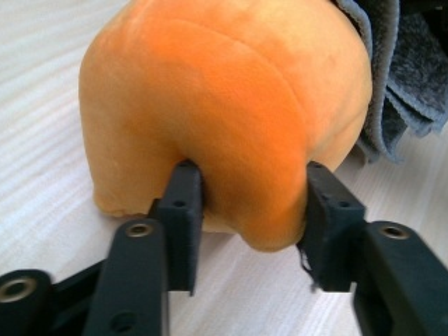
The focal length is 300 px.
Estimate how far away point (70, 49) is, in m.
0.214
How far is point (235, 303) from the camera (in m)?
0.148
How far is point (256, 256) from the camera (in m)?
0.164
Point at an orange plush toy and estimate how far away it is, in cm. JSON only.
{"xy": [226, 111], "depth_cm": 8.2}
